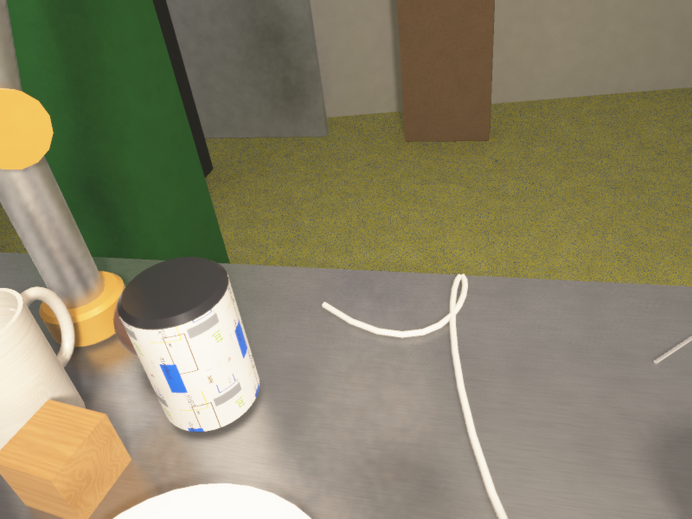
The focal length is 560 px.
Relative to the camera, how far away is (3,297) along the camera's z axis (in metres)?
0.40

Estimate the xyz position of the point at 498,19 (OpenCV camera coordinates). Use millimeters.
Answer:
(696, -1094, 2550)

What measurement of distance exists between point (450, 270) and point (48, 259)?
55.44 inches

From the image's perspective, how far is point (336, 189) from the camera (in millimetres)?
2257

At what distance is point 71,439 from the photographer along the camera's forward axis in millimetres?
353

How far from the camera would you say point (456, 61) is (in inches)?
89.73

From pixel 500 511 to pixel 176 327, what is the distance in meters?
0.22

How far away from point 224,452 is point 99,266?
30.7 centimetres

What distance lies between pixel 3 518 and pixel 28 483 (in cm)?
4.8

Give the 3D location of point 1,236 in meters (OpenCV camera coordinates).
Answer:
(-1.393, -0.093, 2.261)

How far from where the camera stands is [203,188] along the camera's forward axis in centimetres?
166.5

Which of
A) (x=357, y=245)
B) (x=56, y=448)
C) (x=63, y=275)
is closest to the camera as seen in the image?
(x=56, y=448)

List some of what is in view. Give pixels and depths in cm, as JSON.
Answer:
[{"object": "block", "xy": [64, 460], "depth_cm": 34.1}, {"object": "mug", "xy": [31, 360], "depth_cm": 37.6}, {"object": "can", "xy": [191, 342], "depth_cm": 35.5}]

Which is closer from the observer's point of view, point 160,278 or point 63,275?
point 160,278

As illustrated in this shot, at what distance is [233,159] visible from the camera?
2.60 m

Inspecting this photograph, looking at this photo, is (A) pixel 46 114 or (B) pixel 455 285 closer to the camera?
(A) pixel 46 114

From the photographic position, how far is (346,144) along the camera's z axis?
8.496 ft

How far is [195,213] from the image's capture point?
1628 millimetres
